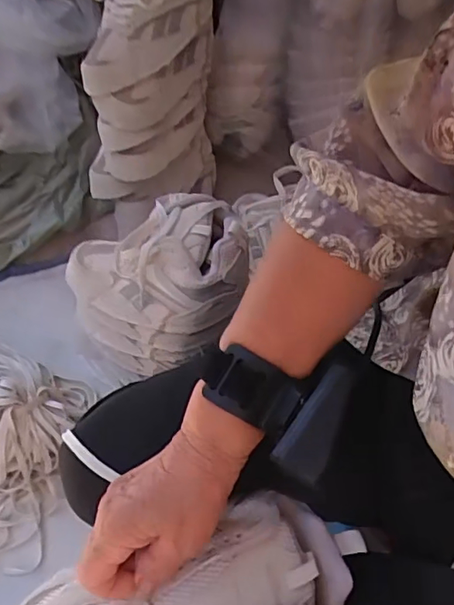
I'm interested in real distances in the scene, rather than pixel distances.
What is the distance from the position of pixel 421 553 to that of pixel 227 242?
0.34 meters

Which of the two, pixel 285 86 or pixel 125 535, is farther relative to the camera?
pixel 285 86

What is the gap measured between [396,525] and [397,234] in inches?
7.19

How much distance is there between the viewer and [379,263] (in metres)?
0.30

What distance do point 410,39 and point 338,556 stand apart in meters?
0.85

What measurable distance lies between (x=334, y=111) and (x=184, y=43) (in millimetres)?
253

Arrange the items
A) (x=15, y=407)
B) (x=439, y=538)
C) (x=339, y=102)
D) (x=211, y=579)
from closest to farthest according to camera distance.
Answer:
(x=439, y=538) < (x=211, y=579) < (x=15, y=407) < (x=339, y=102)

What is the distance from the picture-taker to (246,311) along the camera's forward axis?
310 millimetres

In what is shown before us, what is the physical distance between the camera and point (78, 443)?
403 mm

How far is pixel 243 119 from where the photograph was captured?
0.97 m

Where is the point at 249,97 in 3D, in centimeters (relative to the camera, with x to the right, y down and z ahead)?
(4.0, -34.1, 97.3)

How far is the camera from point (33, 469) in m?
0.73

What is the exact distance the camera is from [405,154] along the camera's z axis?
265mm

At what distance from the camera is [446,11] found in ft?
3.07

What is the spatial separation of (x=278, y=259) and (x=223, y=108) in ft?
2.37

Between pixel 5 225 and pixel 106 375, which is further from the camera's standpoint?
pixel 5 225

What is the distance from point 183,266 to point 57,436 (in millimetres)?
336

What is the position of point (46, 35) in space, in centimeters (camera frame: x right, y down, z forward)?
(-29.2, -42.8, 97.1)

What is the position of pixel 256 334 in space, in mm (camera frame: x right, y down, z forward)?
(17, 19, 306)

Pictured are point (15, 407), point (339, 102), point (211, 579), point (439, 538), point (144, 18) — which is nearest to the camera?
point (439, 538)

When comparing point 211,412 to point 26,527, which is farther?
point 26,527

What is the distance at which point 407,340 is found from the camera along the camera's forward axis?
1.172 feet

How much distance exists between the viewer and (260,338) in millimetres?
306
